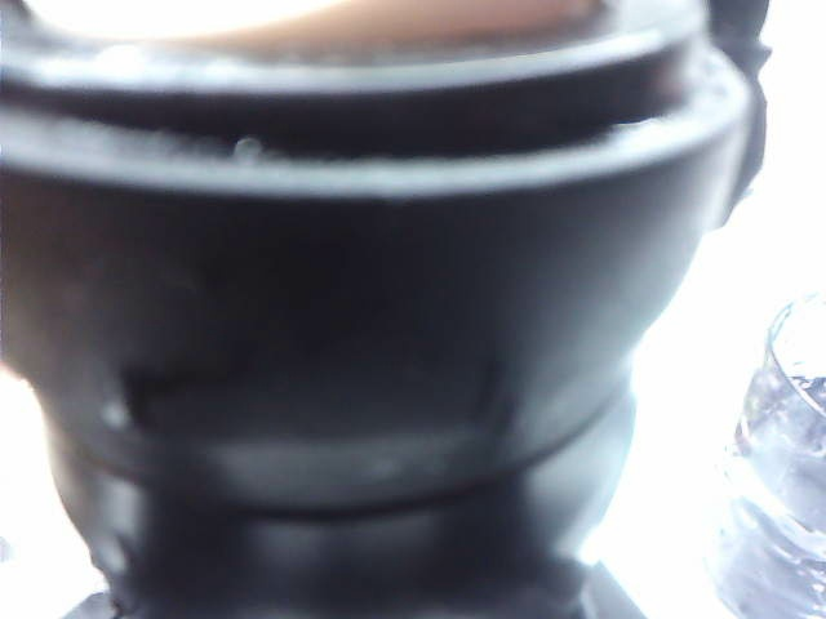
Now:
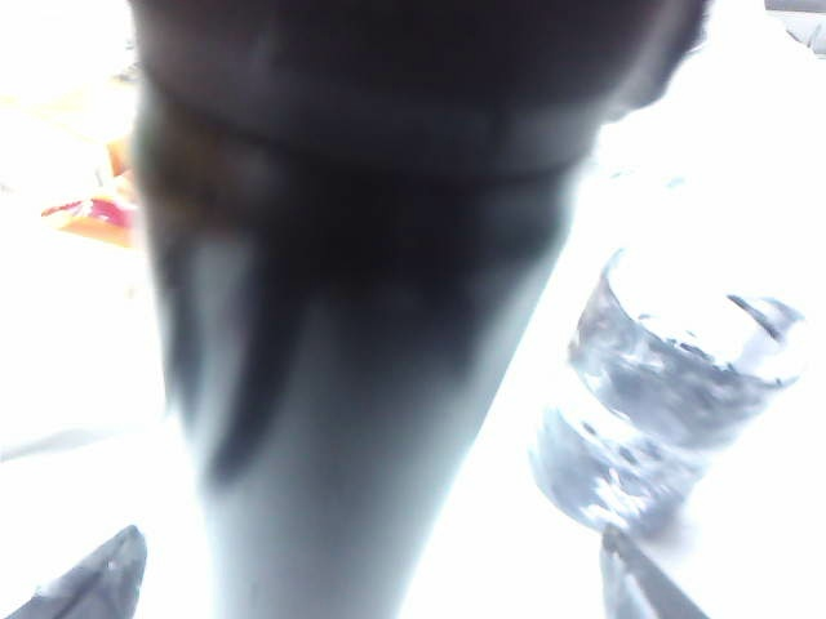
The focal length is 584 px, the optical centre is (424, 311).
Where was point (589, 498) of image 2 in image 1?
[788, 614]
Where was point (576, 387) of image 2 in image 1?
[753, 487]
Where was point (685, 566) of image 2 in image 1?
out of view
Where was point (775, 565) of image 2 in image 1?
out of view
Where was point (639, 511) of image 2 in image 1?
out of view
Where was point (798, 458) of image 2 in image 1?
out of view
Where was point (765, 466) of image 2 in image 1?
out of view
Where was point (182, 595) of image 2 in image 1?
out of view
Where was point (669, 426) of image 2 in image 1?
out of view
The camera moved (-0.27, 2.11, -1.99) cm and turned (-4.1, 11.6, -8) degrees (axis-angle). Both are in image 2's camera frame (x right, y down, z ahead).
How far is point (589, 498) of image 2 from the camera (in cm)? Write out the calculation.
In image 1: (788, 614)
Lens distortion: small
Corrected for the turn = (788, 614) rotated by (4.1, -11.6, 8) degrees = (596, 573)
Parallax in y = 573 - 498 = 75 px
Pixels from centre = 573 - 311 = 262 px
Depth = (focal length · move down - pixels from centre · move ahead) / parallax = (584 · 2.11 - 262 · (-1.99)) / 75 = (1232.24 - (-521.38)) / 75 = 1753.62 / 75 = 23.4 cm
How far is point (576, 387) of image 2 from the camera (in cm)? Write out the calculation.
In image 1: (753, 487)
Lens distortion: small
Corrected for the turn = (753, 487) rotated by (4.1, -11.6, 8) degrees = (586, 462)
Parallax in y = 462 - 387 = 75 px
Pixels from centre = 462 - 311 = 151 px
Depth = (focal length · move down - pixels from centre · move ahead) / parallax = (584 · 2.11 - 151 · (-1.99)) / 75 = (1232.24 - (-300.49)) / 75 = 1532.73 / 75 = 20.4 cm
